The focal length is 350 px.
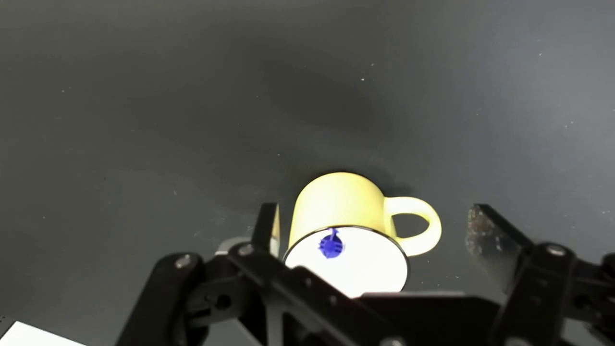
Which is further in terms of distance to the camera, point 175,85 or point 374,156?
point 374,156

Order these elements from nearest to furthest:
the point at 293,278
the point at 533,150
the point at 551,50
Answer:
1. the point at 293,278
2. the point at 551,50
3. the point at 533,150

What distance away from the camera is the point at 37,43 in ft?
0.896

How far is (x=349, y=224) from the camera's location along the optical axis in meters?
0.245

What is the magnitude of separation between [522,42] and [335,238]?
0.646ft

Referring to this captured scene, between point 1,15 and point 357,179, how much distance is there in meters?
0.302

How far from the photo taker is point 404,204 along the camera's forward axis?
31.3 cm

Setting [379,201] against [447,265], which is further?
[447,265]

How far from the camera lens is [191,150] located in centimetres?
31.3

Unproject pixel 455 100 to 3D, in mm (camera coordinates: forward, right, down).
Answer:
(281, 116, -59)

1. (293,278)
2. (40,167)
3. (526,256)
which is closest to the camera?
(293,278)

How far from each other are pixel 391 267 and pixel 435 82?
0.146 m

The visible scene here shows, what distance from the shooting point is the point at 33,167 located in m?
0.330

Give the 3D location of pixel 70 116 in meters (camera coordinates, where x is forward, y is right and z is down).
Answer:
(0.302, -0.204, -0.050)

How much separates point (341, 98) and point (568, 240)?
0.268 m

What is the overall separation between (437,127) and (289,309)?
0.804ft

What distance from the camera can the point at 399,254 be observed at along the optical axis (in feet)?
0.834

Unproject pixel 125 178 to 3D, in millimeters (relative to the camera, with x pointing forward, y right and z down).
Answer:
(331, -172, 3)

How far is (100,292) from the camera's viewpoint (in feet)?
1.358

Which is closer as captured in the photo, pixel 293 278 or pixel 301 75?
pixel 293 278

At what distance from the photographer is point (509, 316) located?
0.252ft

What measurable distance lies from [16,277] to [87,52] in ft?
0.991

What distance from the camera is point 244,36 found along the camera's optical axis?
264 millimetres
